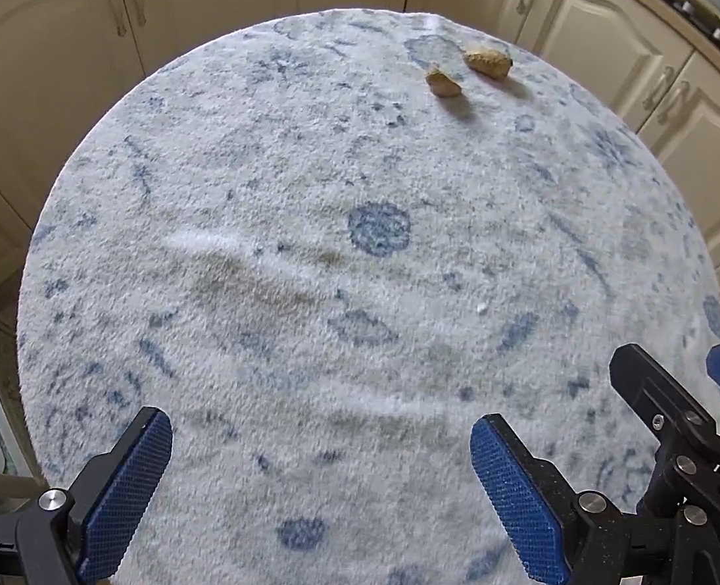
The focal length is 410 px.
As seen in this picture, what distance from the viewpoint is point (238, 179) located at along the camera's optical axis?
243 mm

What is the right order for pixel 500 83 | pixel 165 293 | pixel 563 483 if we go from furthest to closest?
pixel 500 83 > pixel 165 293 > pixel 563 483

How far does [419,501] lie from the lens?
177mm

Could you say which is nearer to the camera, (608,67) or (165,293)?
(165,293)

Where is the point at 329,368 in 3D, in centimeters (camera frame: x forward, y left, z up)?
(20.0, 1.5, -3.8)

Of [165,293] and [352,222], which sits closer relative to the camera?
[165,293]

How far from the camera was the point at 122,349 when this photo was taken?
0.616 feet

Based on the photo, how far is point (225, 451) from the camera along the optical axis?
175mm

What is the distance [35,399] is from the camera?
16.7 centimetres

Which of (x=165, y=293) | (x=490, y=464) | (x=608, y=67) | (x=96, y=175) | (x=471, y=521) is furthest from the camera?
(x=608, y=67)

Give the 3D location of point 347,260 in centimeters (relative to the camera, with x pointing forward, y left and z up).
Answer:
(22.7, 0.7, 1.7)

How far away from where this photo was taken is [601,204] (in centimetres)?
28.1

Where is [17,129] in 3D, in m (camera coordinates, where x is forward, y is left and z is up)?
(0.561, 0.681, 0.343)

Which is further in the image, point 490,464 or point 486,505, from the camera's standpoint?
point 486,505

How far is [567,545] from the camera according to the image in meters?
0.063

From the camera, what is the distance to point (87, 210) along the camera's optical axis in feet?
0.722

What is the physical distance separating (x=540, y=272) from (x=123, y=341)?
24.8cm

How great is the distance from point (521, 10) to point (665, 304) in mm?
959

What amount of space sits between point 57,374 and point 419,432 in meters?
0.196

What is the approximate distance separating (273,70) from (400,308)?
0.737ft

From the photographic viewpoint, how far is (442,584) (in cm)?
16.0

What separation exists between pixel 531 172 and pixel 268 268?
0.206m

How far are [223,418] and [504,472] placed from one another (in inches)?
5.38
